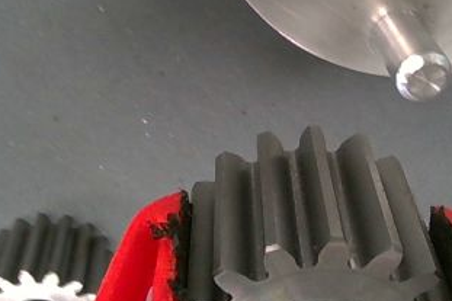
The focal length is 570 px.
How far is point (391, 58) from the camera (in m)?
0.139
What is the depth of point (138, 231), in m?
0.081
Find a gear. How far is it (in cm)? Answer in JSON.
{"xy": [314, 281], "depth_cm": 8.0}
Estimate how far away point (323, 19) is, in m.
0.151
